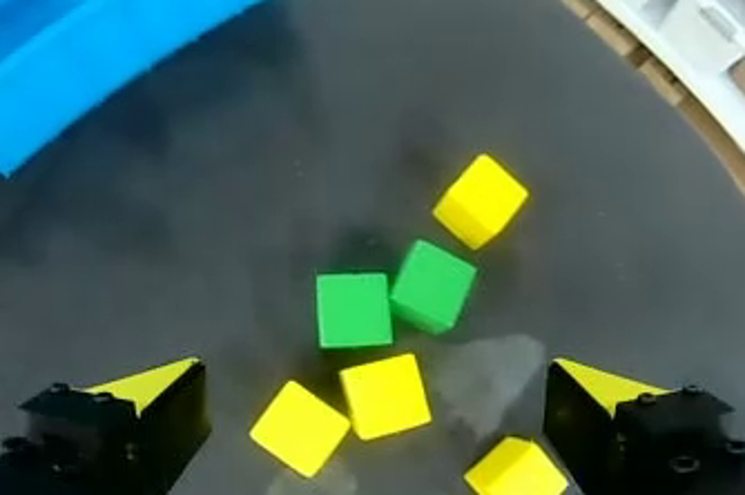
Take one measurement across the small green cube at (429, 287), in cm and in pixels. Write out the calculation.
True size ≈ 3.0 cm
Endpoints: (400, 273), (462, 304)
Size in pixels = √((462 - 400)² + (304 - 273)²) = 69 px
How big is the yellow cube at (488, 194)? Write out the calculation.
True size ≈ 4.0 cm
Endpoints: (454, 232), (508, 173)
Size in pixels = √((508 - 454)² + (232 - 173)²) = 80 px
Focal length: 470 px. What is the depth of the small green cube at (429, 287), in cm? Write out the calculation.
Depth = focal length × true size / size in pixels = 470 × 3.0 / 69 = 20.4 cm
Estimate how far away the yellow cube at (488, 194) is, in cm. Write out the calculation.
Depth = focal length × true size / size in pixels = 470 × 4.0 / 80 = 23.5 cm
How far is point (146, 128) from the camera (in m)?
0.23
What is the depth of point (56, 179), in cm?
21.1
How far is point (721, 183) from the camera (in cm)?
29.6
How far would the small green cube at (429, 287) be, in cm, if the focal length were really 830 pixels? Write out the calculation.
Depth = focal length × true size / size in pixels = 830 × 3.0 / 69 = 36.1 cm
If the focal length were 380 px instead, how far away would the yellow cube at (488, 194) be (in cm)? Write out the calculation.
Depth = focal length × true size / size in pixels = 380 × 4.0 / 80 = 19.0 cm
